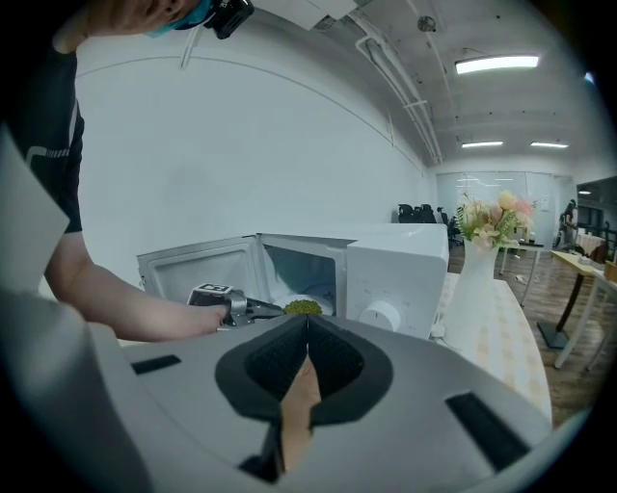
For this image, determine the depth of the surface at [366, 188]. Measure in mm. ~1426 mm
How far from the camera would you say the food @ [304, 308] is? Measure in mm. ~352 mm
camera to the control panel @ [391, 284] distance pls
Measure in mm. ~120 mm
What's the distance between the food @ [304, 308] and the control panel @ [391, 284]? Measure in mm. ~279 mm
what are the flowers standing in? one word Vase
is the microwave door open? Yes, the microwave door is open.
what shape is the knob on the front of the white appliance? The knob is round.
